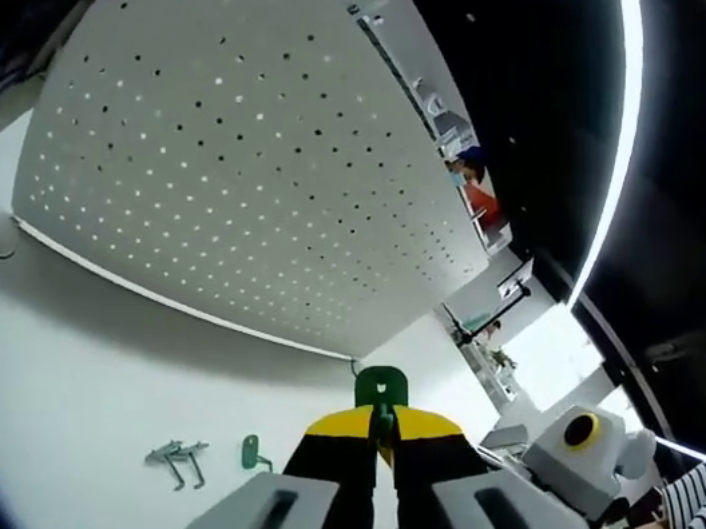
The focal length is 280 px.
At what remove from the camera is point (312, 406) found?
0.409m

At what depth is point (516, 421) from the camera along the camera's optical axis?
12.313ft

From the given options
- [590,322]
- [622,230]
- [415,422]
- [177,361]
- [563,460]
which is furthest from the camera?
[590,322]

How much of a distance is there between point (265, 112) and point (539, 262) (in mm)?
5515

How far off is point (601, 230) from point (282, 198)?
2.976 metres

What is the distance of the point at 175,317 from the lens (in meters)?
0.313

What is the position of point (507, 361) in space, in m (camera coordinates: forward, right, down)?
(3.308, 2.103, 1.338)

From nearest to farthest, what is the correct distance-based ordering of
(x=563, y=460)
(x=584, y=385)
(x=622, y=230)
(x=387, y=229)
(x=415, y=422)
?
(x=415, y=422), (x=563, y=460), (x=387, y=229), (x=622, y=230), (x=584, y=385)

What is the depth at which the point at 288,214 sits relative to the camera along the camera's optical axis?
0.297 metres

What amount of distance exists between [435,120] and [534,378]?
4.477 meters

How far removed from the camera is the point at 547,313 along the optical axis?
4401mm

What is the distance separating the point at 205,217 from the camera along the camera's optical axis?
0.259 metres

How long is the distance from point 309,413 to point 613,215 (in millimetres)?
2703

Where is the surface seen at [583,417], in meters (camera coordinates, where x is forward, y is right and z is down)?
(0.114, 0.144, 0.098)

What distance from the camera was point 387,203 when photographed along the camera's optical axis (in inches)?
13.18

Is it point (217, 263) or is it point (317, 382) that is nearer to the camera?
point (217, 263)

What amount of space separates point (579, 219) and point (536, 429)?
3593mm

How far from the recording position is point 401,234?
382 millimetres

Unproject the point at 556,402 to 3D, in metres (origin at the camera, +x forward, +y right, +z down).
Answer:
(3.544, 3.508, 2.430)

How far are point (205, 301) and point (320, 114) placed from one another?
26.8 centimetres

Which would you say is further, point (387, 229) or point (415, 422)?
point (387, 229)

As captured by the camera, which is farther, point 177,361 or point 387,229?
point 387,229

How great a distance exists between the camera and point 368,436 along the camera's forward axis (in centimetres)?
7.7
